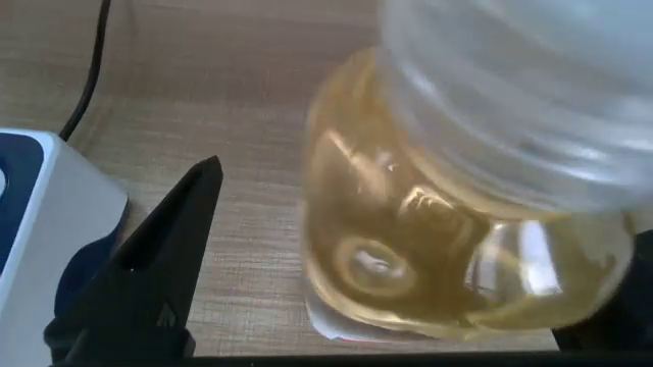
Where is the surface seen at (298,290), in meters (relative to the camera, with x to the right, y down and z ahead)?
(-0.014, 0.055, 0.166)

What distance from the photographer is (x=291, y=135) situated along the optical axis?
0.664 feet

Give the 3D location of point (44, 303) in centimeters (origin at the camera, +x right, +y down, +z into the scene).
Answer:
(-10.9, 4.8, 12.5)

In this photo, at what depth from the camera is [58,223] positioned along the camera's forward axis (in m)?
0.130

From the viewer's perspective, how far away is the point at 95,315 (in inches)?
2.58

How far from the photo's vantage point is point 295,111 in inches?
8.31

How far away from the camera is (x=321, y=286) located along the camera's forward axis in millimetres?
164

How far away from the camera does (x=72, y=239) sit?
5.44 inches

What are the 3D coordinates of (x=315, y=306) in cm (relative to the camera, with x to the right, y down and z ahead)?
(-0.5, 6.2, 16.2)

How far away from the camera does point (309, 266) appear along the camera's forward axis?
6.61 inches

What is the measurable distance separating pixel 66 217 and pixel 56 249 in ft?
0.042

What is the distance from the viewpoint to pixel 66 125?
0.623 feet

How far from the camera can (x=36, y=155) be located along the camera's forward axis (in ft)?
0.409
